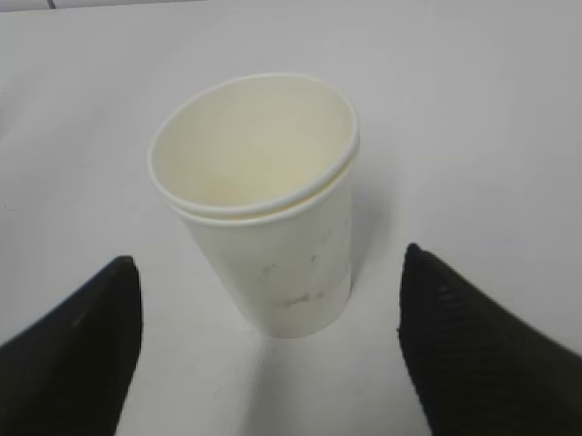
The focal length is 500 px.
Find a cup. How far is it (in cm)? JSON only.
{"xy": [253, 160], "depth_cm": 19.9}
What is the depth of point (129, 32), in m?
0.468
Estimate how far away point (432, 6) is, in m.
0.395
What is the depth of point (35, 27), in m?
0.523
